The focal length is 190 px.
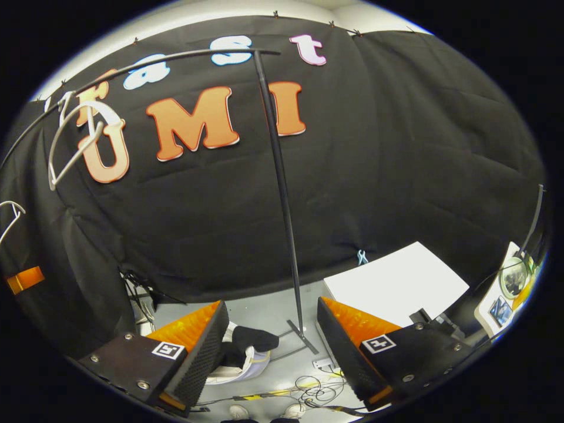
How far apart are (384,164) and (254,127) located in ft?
2.76

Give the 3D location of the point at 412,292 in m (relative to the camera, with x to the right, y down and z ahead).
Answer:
(0.515, 0.345, 0.524)

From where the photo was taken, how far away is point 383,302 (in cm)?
52.7

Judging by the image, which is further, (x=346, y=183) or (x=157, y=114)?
(x=346, y=183)

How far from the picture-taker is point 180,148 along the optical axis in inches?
27.79

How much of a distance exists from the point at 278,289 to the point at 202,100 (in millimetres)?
1428

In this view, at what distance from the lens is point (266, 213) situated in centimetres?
99.7

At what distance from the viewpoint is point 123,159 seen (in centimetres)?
61.9

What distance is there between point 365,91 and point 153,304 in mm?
2257

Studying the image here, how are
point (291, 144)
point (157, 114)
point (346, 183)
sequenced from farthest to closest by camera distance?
point (346, 183) > point (291, 144) > point (157, 114)

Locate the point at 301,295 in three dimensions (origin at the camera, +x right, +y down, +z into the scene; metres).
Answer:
(0.157, 0.697, 1.257)

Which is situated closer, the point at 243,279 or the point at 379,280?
the point at 379,280

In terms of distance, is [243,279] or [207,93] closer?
[207,93]

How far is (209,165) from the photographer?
793 mm

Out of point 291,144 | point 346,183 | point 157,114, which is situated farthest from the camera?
point 346,183

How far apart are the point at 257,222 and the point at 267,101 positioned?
757 millimetres

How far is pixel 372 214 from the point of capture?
48.64 inches

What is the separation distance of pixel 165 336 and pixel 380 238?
5.010 feet

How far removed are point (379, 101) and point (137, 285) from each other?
2.10 meters

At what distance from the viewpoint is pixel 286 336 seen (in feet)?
3.12

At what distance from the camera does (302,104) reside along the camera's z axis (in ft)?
2.57

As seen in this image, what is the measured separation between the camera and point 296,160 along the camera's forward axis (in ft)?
2.99

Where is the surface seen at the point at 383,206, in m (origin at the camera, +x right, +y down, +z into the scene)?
(0.723, -0.044, 1.190)
